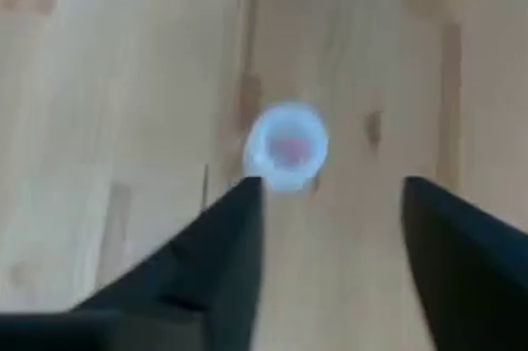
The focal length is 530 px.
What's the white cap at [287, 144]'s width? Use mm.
39
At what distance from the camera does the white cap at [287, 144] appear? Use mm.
267
